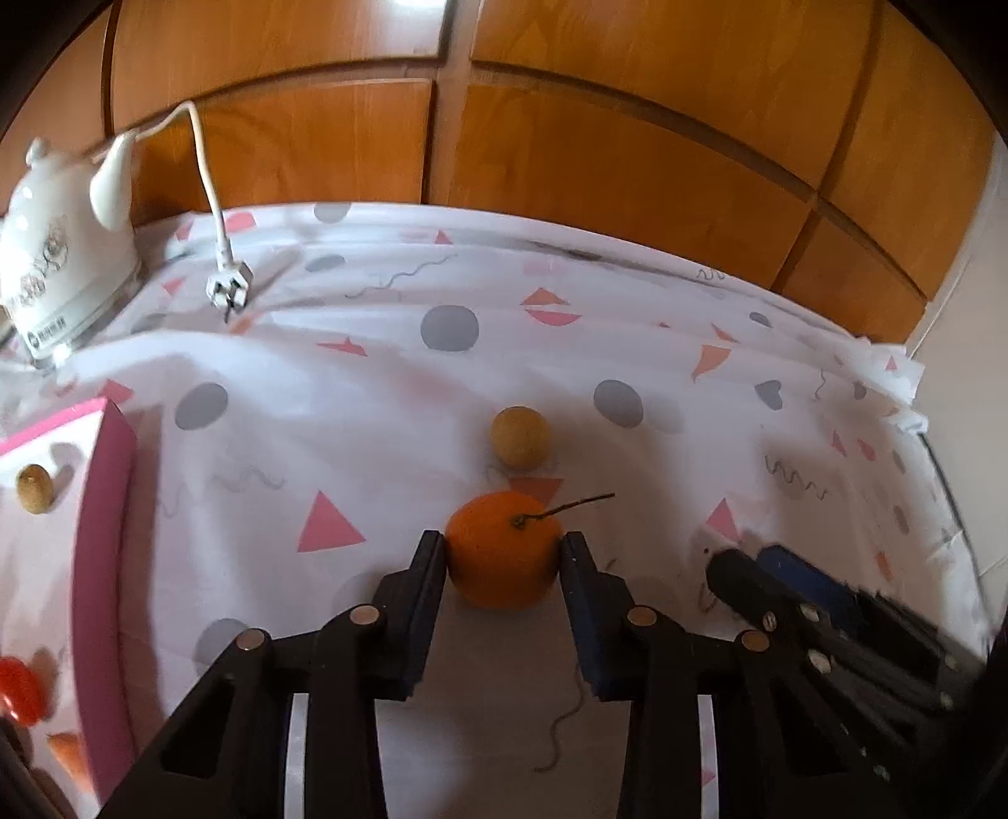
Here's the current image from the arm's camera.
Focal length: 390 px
the small tan fruit located at [518, 436] - width (centimeters): 2.6
camera depth of the patterned tablecloth located at [378, 390] (centimeters): 17.2
